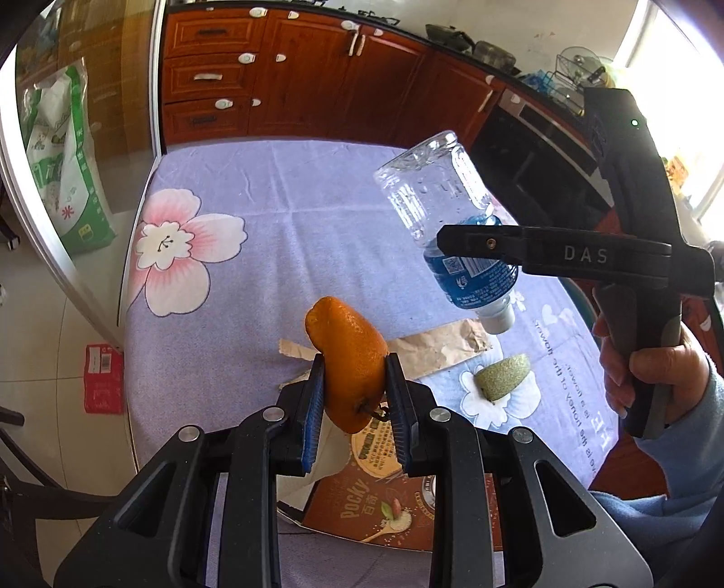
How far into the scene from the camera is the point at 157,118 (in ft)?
2.610

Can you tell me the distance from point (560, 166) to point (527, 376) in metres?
0.815

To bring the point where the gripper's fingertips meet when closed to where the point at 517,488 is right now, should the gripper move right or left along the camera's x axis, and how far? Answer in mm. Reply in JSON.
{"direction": "right", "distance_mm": 39}

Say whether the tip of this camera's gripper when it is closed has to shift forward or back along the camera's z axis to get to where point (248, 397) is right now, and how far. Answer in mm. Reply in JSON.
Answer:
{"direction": "forward", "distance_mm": 43}

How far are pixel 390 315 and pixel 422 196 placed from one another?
0.118 meters

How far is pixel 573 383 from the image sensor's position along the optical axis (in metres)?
0.274

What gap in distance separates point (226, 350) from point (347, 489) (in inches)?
5.04

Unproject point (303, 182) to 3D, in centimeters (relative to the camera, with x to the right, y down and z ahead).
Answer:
(-6.4, -14.2, 33.0)

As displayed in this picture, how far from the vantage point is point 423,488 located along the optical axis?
147 millimetres

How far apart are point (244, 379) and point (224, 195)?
21.0 cm

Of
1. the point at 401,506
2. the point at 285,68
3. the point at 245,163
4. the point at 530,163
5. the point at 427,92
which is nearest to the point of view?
the point at 401,506

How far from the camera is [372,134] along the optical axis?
1.352m

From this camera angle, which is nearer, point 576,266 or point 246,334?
point 576,266

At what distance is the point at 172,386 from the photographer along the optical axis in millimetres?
158

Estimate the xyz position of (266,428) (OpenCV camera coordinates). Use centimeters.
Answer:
(-2.4, 3.6, 6.6)

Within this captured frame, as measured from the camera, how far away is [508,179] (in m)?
0.869

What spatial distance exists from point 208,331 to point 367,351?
144 mm

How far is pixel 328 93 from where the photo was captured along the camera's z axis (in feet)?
3.512

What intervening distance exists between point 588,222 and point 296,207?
865 millimetres

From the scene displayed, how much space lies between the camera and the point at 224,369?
179 millimetres

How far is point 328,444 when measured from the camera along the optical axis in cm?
15.3

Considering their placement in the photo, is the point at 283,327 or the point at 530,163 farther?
the point at 530,163

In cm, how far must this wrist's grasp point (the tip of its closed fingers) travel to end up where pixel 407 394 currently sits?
5.1

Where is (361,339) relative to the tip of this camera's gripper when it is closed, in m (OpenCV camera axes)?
(0.003, -0.017, -0.023)

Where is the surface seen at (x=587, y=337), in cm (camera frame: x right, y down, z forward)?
(39.2, 7.3, 34.3)

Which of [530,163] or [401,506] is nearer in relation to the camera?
[401,506]

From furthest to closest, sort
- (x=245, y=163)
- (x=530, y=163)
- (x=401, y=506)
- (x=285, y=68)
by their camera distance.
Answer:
(x=285, y=68) > (x=530, y=163) > (x=245, y=163) > (x=401, y=506)
